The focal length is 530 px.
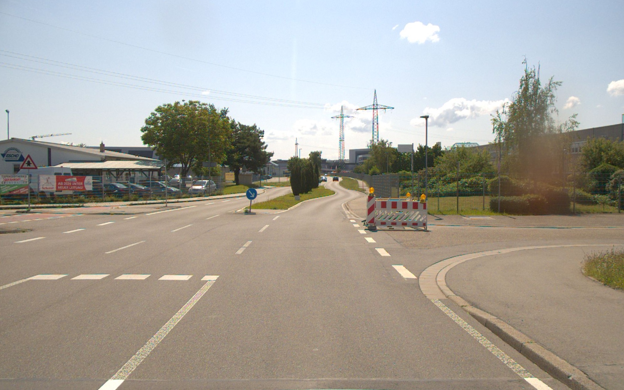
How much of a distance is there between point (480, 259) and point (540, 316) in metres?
5.79

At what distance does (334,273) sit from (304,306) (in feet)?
9.47

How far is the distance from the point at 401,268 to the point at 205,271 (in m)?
3.74

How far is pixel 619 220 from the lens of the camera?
77.5 feet

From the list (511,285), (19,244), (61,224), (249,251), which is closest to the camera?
(511,285)

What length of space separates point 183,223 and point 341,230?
647 cm

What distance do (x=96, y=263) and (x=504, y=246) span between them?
10288 millimetres

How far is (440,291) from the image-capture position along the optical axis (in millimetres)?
8149

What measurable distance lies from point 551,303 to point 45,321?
6164mm

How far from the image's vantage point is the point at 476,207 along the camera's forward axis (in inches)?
1187

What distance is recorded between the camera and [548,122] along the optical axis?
3229 cm

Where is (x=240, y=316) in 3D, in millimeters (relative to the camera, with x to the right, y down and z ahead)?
(-868, 1398, 6501)

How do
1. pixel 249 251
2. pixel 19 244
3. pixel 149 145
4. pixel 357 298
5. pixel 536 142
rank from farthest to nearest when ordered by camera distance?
pixel 149 145 → pixel 536 142 → pixel 19 244 → pixel 249 251 → pixel 357 298

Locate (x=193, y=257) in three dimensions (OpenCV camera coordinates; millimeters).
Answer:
(-2587, 1290, 11669)

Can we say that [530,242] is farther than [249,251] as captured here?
Yes

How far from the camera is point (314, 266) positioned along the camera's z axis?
1062 centimetres

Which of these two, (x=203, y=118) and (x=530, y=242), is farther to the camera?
(x=203, y=118)

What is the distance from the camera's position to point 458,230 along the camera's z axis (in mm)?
19495

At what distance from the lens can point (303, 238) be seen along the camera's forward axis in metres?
15.9

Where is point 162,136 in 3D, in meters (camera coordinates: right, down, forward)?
(-18.76, -6.94, 66.93)

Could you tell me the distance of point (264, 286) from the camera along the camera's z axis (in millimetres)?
8503

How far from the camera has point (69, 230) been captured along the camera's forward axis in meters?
18.8

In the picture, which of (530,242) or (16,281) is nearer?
(16,281)
